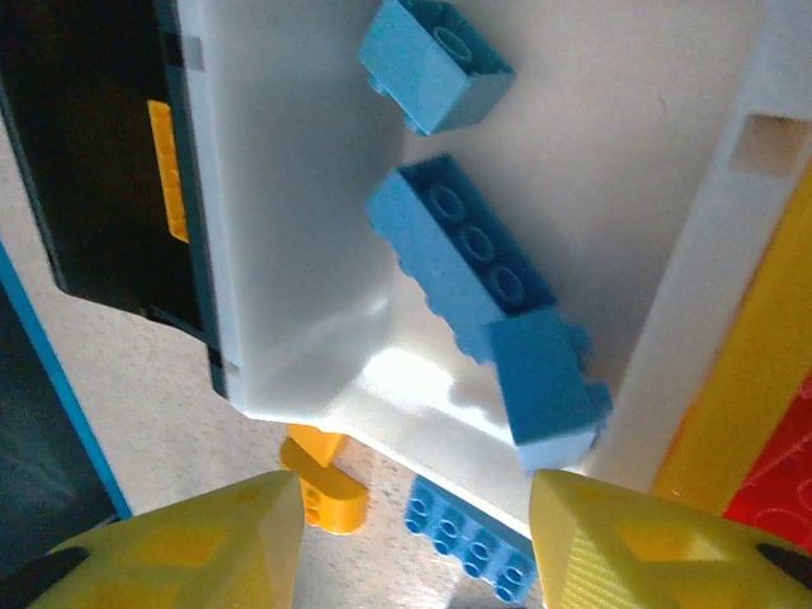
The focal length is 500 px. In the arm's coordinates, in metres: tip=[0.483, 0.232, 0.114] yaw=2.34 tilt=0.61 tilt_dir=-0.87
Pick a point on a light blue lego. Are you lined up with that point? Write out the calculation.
Light blue lego: at (424, 56)
Spot straight below the gripper: (520, 379)
Offset right in the image ≈ -0.039 m
Offset up in the image ≈ 0.076 m
Image right, in the arm's axes = (cos(yaw), sin(yaw)) = (cos(2.34), sin(2.34)) = (-0.696, 0.718)
Image up, in the arm's axes = (-sin(yaw), cos(yaw)) = (-0.718, -0.696)
Move = offset right · image right + offset up · image up = -0.039 · (-0.696, 0.718) + 0.076 · (-0.718, -0.696) = (-0.027, -0.081) m
Goal = tip + move = (0.483, 0.232) + (-0.027, -0.081) = (0.456, 0.151) m
Distance to move = √((-0.027)² + (-0.081)²) = 0.085 m
Lined up (within 0.02 m)? 0.085 ≥ 0.02, so no
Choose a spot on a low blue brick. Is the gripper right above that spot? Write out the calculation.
Low blue brick: at (477, 279)
Spot straight below the gripper: (520, 379)
Offset right in the image ≈ -0.022 m
Offset up in the image ≈ 0.018 m
Image right, in the arm's axes = (cos(yaw), sin(yaw)) = (cos(2.34), sin(2.34)) = (-0.696, 0.718)
Image up, in the arm's axes = (-sin(yaw), cos(yaw)) = (-0.718, -0.696)
Move = offset right · image right + offset up · image up = -0.022 · (-0.696, 0.718) + 0.018 · (-0.718, -0.696) = (0.002, -0.028) m
Goal = tip + move = (0.483, 0.232) + (0.002, -0.028) = (0.485, 0.204) m
Distance to move = √(0.002² + (-0.028)²) = 0.028 m
Lined up (within 0.02 m)? 0.028 ≥ 0.02, so no
